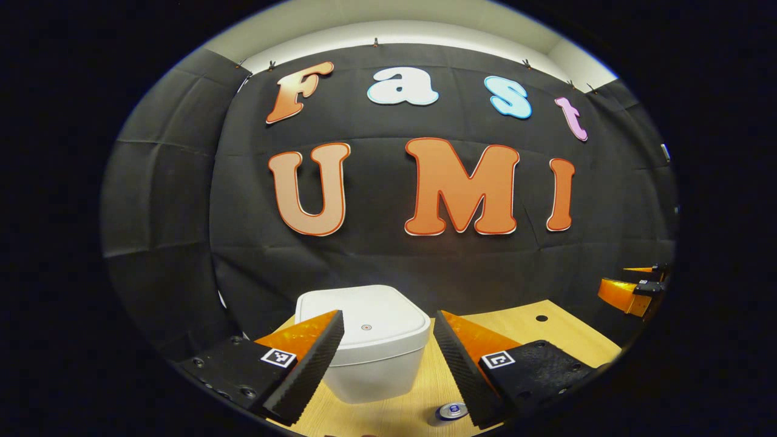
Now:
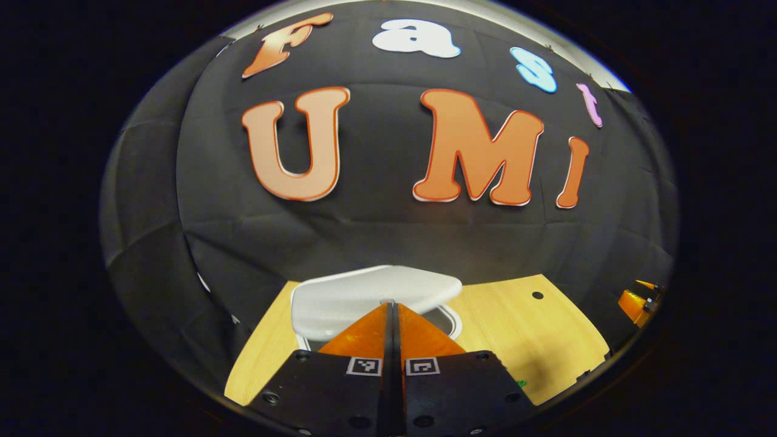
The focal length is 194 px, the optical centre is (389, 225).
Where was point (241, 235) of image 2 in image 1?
[262, 262]
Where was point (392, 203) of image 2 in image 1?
[389, 237]
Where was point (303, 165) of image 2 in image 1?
[317, 206]
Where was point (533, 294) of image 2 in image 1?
[537, 317]
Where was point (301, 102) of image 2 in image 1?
[315, 154]
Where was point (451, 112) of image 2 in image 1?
[430, 158]
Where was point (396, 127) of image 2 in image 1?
[388, 175]
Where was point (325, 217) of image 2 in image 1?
[334, 251]
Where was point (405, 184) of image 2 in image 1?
[398, 221]
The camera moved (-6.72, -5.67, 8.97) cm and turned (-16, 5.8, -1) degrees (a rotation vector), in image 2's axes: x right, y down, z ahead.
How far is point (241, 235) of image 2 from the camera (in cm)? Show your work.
Match in image 1: (262, 262)
Lens distortion: too large to triangulate
Estimated depth: about 50.2 cm
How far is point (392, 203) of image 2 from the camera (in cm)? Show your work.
Match in image 1: (389, 237)
Lens distortion: small
Corrected for the turn = (389, 237) rotated by (16, -5.8, 1) degrees = (369, 182)
Parallax in x = 369 - 392 = -23 px
Pixels from centre = 369 - 389 = -20 px
Depth = (focal length * move right - pixels from centre * move ahead) / parallax = (194 * (-6.72) - (-20) * 8.97) / (-23) = (-1303.68 - (-179.4)) / (-23) = -1124.28 / (-23) = 48.9 cm
